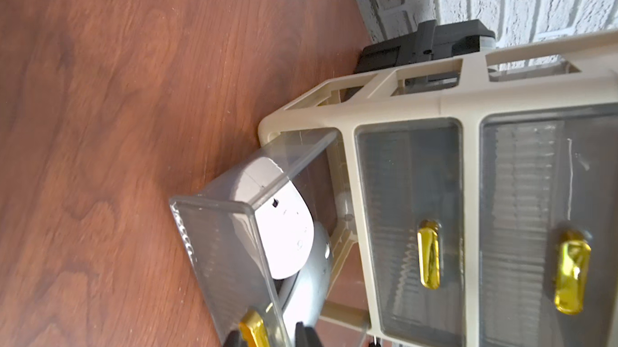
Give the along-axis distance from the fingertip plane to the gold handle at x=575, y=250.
around 2.8 inches
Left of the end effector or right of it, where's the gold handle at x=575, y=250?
right
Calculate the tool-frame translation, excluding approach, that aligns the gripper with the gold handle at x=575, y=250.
right by 6.8 inches and down by 1.2 inches
